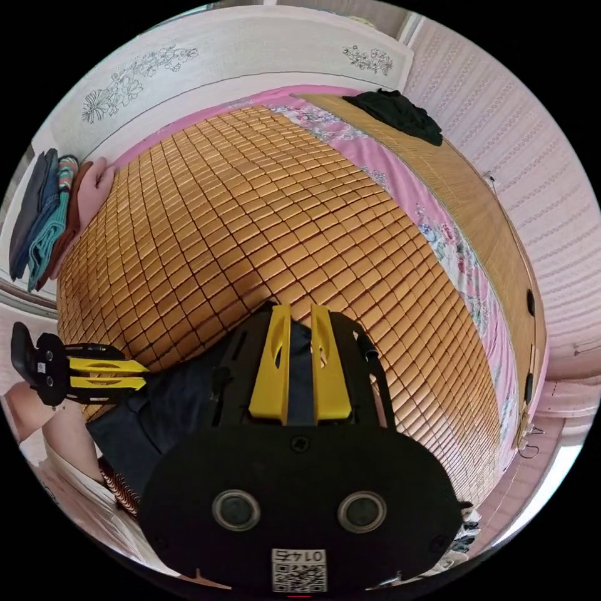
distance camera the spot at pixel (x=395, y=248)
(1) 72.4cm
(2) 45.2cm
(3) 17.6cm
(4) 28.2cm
4
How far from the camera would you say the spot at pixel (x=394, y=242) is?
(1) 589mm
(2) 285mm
2
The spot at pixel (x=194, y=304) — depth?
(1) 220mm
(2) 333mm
1
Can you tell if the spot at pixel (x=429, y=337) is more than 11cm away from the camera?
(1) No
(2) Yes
2
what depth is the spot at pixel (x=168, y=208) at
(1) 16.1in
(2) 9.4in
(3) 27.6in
2
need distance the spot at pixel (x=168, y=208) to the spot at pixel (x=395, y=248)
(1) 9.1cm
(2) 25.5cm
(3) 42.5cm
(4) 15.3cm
3
